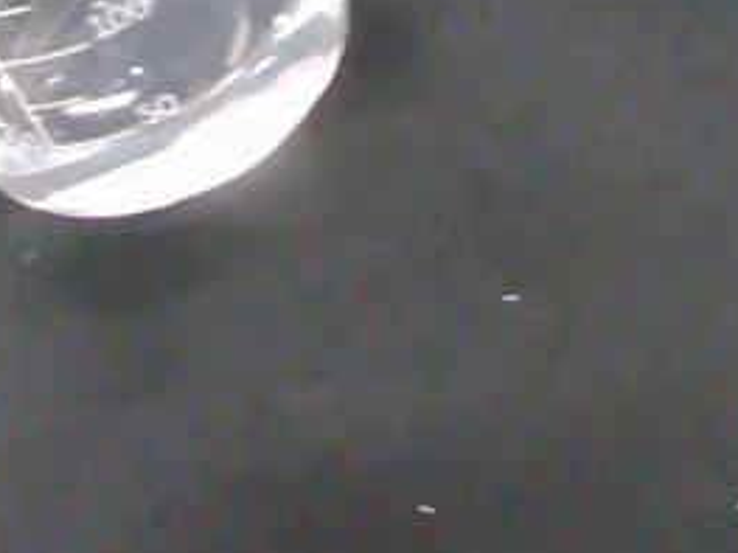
How long would a straight line from the point at x=590, y=318 to the point at x=652, y=71 be (mm)?
Answer: The straight-line distance between the point at x=590, y=318 and the point at x=652, y=71 is 41 mm.
Give me the direct distance from the point at x=411, y=509 to the point at x=416, y=290. [mm]
Answer: As the crow flies, the point at x=411, y=509 to the point at x=416, y=290 is 31 mm.
Please give distance of the point at x=585, y=405 from the point at x=161, y=94. [mm]
Answer: The segment joining the point at x=585, y=405 and the point at x=161, y=94 has a length of 70 mm.
Camera-to-point at x=416, y=290 range (mm)?
Answer: Looking through the camera, the point at x=416, y=290 is about 222 mm away.
More than 160 mm between the camera and the point at x=585, y=405? True or false?
Answer: true
